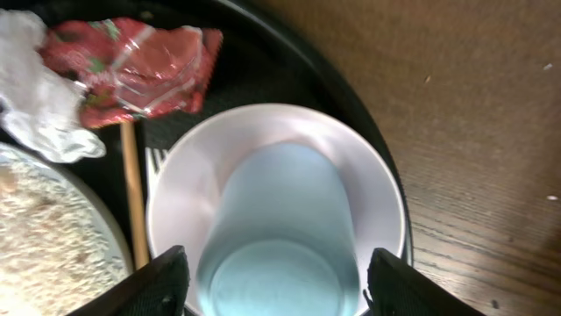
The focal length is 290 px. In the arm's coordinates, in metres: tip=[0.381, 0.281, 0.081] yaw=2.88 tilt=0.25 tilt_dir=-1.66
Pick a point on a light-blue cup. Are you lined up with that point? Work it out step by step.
Light-blue cup: pixel (277, 264)
Where the gripper would land: (277, 261)
Gap right in the picture: about 0.000 m
Gap up in the picture: about 0.002 m
Picture right, in the arm's axes = (cos(yaw), sin(yaw)) = (cos(2.88), sin(2.88)) = (-0.966, 0.259)
Picture up, in the arm's axes = (-sin(yaw), cos(yaw)) = (-0.259, -0.966)
Move = gap right * picture right + gap up * picture up = 0.000 * (-0.966, 0.259) + 0.002 * (-0.259, -0.966) = (-0.001, -0.002) m
Target = tip + move = (0.381, 0.281) + (-0.001, -0.002) = (0.380, 0.279) m
Distance to move = sqrt((-0.001)^2 + (-0.002)^2) = 0.002 m
Lined up (within 0.02 m)? 0.002 < 0.02, so yes
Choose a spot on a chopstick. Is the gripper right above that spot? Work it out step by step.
Chopstick: pixel (127, 126)
Where the gripper would land: (277, 261)
Gap right in the picture: about -0.094 m
Gap up in the picture: about 0.037 m
Picture right, in the arm's axes = (cos(yaw), sin(yaw)) = (cos(2.88), sin(2.88)) = (-0.966, 0.259)
Picture up, in the arm's axes = (-sin(yaw), cos(yaw)) = (-0.259, -0.966)
Move = gap right * picture right + gap up * picture up = -0.094 * (-0.966, 0.259) + 0.037 * (-0.259, -0.966) = (0.081, -0.060) m
Target = tip + move = (0.381, 0.281) + (0.081, -0.060) = (0.462, 0.221) m
Distance to move = sqrt(0.081^2 + (-0.060)^2) = 0.101 m
Lined up (within 0.02 m)? 0.101 >= 0.02, so no
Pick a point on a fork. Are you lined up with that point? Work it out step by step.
Fork: pixel (156, 154)
Where the gripper would land: (277, 261)
Gap right in the picture: about -0.080 m
Gap up in the picture: about 0.020 m
Picture right, in the arm's axes = (cos(yaw), sin(yaw)) = (cos(2.88), sin(2.88)) = (-0.966, 0.259)
Picture up, in the arm's axes = (-sin(yaw), cos(yaw)) = (-0.259, -0.966)
Move = gap right * picture right + gap up * picture up = -0.080 * (-0.966, 0.259) + 0.020 * (-0.259, -0.966) = (0.072, -0.040) m
Target = tip + move = (0.381, 0.281) + (0.072, -0.040) = (0.453, 0.241) m
Distance to move = sqrt(0.072^2 + (-0.040)^2) = 0.082 m
Lined up (within 0.02 m)? 0.082 >= 0.02, so no
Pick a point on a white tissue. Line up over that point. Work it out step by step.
White tissue: pixel (39, 96)
Where the gripper would land: (277, 261)
Gap right in the picture: about -0.128 m
Gap up in the picture: about 0.055 m
Picture right, in the arm's axes = (cos(yaw), sin(yaw)) = (cos(2.88), sin(2.88)) = (-0.966, 0.259)
Picture up, in the arm's axes = (-sin(yaw), cos(yaw)) = (-0.259, -0.966)
Move = gap right * picture right + gap up * picture up = -0.128 * (-0.966, 0.259) + 0.055 * (-0.259, -0.966) = (0.109, -0.086) m
Target = tip + move = (0.381, 0.281) + (0.109, -0.086) = (0.490, 0.195) m
Distance to move = sqrt(0.109^2 + (-0.086)^2) = 0.139 m
Lined up before moving (within 0.02 m)? 0.139 >= 0.02, so no
